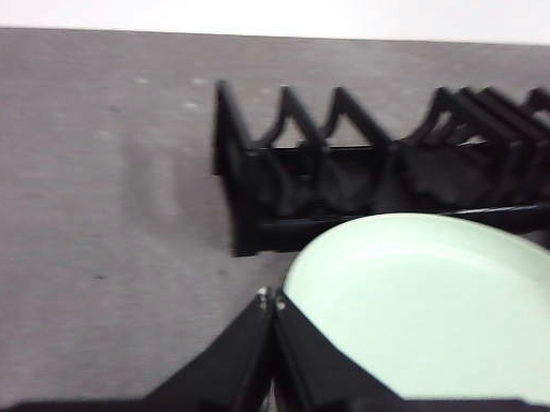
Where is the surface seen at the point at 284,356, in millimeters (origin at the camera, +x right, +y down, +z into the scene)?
(2, 30, 97)

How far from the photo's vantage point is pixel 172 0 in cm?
71.6

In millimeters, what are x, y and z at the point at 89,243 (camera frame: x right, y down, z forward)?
(-120, 24, 317)

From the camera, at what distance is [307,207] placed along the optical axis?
1.076 ft

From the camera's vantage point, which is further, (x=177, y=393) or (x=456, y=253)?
(x=456, y=253)

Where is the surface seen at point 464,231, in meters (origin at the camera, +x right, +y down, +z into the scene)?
(0.131, 0.018, 0.340)

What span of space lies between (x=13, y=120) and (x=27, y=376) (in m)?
0.288

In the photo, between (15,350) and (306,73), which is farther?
(306,73)

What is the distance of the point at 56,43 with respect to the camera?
628 mm

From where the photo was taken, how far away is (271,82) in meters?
0.603

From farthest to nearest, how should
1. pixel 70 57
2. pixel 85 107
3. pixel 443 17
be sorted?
1. pixel 443 17
2. pixel 70 57
3. pixel 85 107

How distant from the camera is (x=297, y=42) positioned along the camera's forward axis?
0.757 m

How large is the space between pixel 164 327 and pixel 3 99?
0.339 metres

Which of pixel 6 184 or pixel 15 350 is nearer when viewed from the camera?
pixel 15 350

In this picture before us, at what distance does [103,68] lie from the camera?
57.5cm

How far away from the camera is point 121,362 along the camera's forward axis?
9.69 inches

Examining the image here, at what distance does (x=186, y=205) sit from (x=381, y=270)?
0.151m

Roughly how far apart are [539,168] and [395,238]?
0.410 ft

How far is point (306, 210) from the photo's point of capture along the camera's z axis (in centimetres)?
32.9

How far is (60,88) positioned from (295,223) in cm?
33.4

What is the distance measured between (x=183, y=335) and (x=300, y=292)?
0.068 m

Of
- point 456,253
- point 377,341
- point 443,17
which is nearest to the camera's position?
point 377,341

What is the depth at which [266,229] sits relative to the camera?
1.062 feet
